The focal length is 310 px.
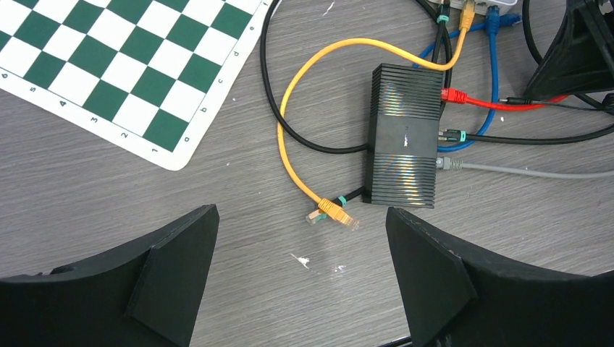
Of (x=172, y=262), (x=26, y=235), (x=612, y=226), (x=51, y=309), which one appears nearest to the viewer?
(x=51, y=309)

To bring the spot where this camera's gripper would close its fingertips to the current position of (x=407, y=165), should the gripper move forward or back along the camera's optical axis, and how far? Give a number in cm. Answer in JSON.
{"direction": "forward", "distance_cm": 15.6}

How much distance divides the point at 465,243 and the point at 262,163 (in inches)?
10.14

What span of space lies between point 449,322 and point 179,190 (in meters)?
0.29

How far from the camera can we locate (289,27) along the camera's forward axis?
36.3 cm

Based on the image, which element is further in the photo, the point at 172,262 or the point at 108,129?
the point at 108,129

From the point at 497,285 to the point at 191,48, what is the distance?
14.60 inches

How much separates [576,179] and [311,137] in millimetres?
304

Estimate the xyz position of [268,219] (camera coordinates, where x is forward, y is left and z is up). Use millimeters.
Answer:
(323, 40, -47)

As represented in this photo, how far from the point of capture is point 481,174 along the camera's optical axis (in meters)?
0.34

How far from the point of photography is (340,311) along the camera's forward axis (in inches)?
12.25

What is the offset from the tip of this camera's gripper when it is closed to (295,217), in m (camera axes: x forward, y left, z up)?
(0.176, 0.009, -0.026)

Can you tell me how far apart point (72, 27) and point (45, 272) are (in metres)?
0.26

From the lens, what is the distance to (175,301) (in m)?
0.10

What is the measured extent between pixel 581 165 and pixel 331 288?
1.039 feet

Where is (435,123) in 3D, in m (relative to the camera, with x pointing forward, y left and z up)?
(0.310, -0.128, 0.051)

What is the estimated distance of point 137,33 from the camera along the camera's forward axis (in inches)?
13.76

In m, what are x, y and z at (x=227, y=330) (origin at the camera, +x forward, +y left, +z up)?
(0.303, 0.077, -0.152)

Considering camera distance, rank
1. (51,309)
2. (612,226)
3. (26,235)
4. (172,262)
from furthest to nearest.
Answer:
1. (612,226)
2. (26,235)
3. (172,262)
4. (51,309)

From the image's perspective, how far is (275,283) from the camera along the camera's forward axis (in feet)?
1.03

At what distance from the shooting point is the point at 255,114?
1.122 ft

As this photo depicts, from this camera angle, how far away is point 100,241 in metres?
0.31

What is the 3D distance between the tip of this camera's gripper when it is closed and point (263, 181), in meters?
0.19

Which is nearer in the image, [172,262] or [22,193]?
[172,262]

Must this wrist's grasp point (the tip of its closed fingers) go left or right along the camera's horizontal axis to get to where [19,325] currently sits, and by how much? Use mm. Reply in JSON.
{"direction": "left", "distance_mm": 44}

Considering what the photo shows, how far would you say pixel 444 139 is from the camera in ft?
1.09

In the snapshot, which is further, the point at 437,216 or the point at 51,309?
the point at 437,216
